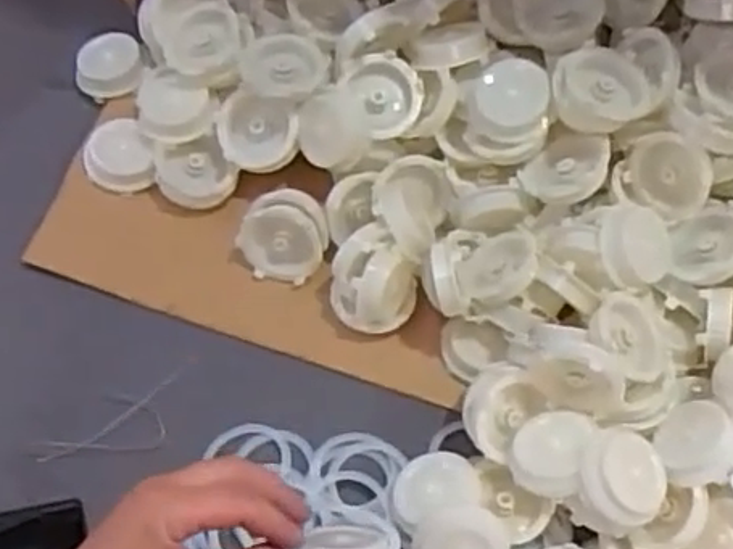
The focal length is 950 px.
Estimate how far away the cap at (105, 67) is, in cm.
72.9
